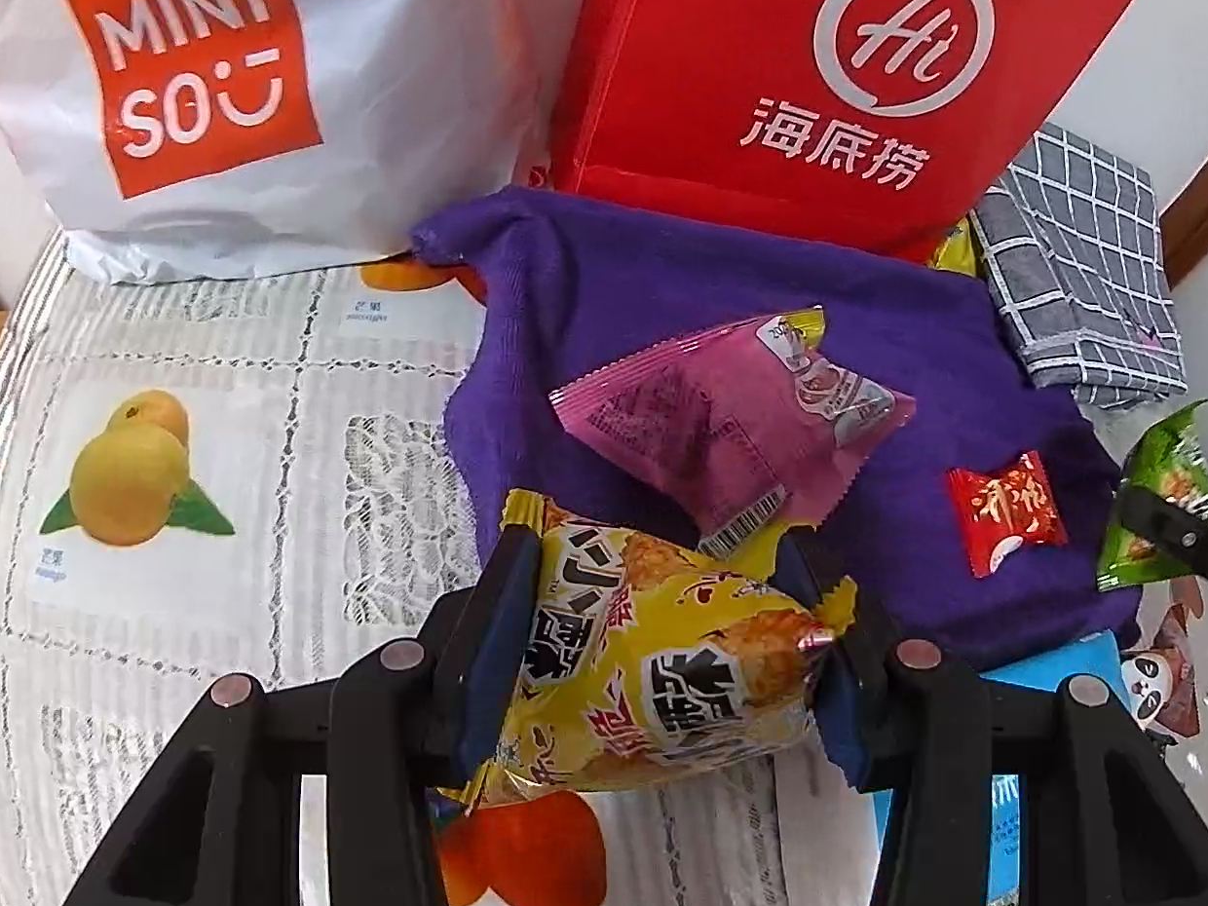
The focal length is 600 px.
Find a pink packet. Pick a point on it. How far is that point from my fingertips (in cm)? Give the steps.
Where the fingertips would meet: at (657, 543), depth ≈ 13.1 cm
Pink packet: at (736, 420), depth ≈ 18.0 cm
Ahead = object depth − fingertip depth = 18.0 − 13.1 = 4.9 cm
Right of the fingertips ≈ 2.4 cm
Down from the fingertips ≈ -2.5 cm
Distance = √(ahead² + right² + down²) = √(4.9² + 2.4² + (-2.5)²) = 6.0 cm
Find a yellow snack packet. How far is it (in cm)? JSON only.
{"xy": [665, 666], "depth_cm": 8.0}
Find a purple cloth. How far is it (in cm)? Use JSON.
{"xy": [584, 280], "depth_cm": 25.9}
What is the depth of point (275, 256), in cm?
21.6
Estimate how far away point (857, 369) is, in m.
0.296
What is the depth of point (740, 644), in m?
0.077
